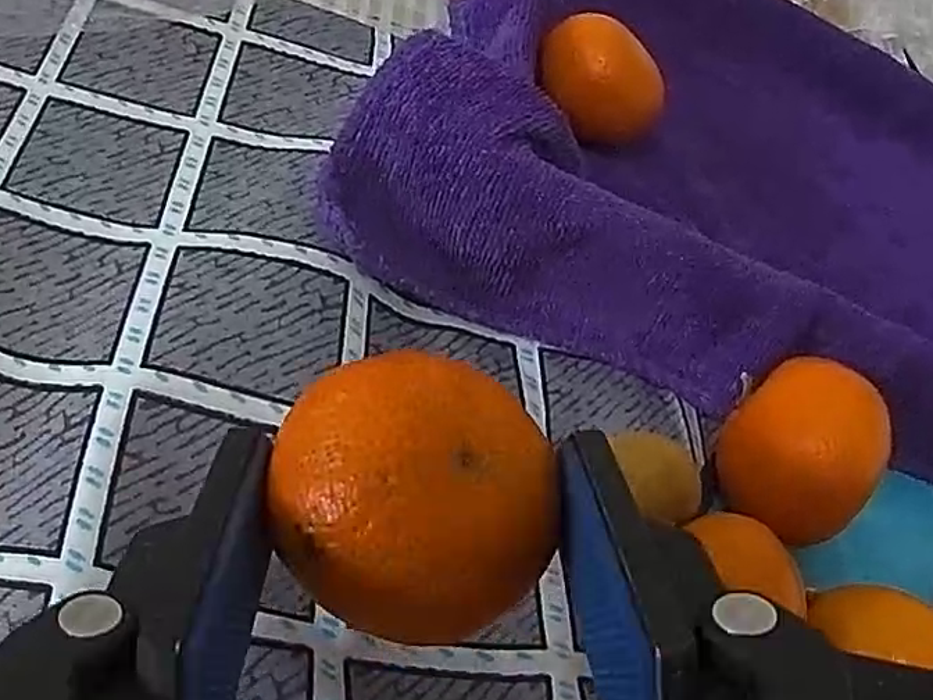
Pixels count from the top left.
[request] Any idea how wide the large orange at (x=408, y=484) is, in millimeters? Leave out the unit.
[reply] 37
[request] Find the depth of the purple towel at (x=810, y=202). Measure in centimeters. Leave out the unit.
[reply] 28.4
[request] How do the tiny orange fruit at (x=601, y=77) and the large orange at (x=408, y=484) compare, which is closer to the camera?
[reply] large orange
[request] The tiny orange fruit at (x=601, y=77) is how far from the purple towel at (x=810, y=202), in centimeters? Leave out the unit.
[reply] 10.6
